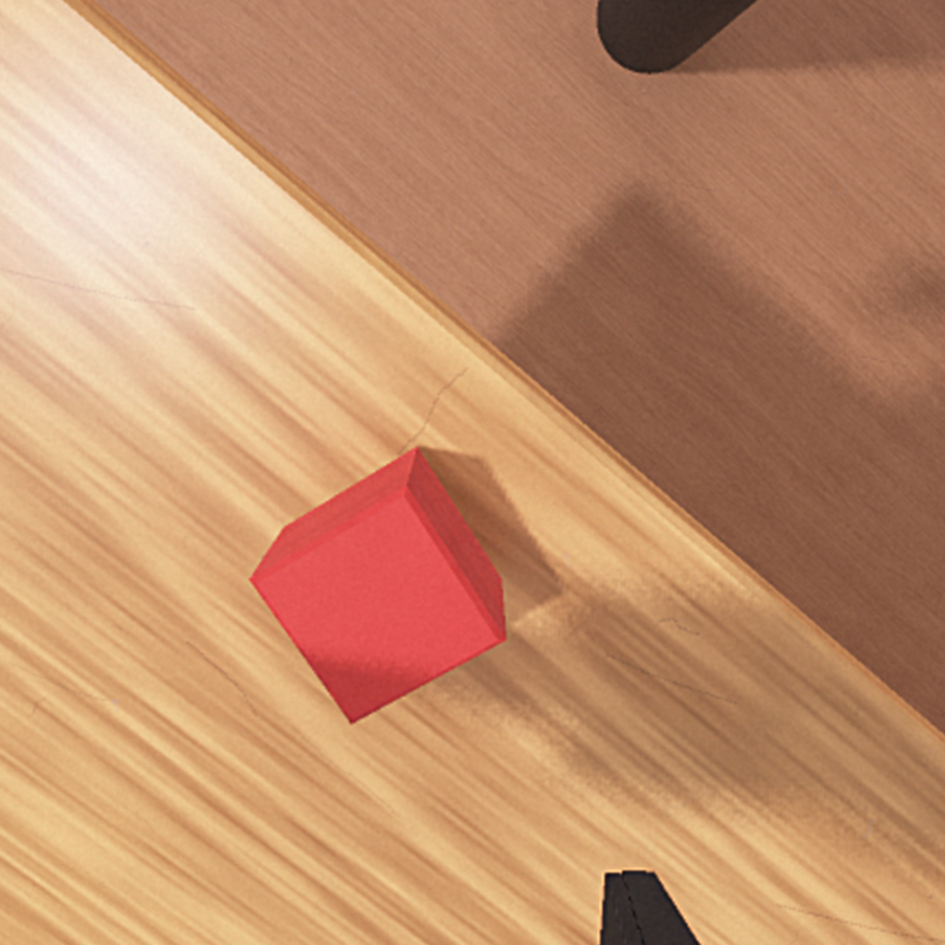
sideways + vertical offset from gripper axis to the cube

0.013 m to the right; 0.012 m up.

What is the forward (approach-axis) distance from the jaw tips to the spot at x=117, y=253?

Around 0.109 m.

What horizontal-and-vertical displacement aligns the gripper with the spot at x=117, y=253?

0.044 m to the left; 0.070 m up.

The spot at x=218, y=467: does the gripper go up or down in its camera picture to point straight at it?

Up.

Forward distance along the approach axis, fingertips to the cube?

Around 0.071 m.

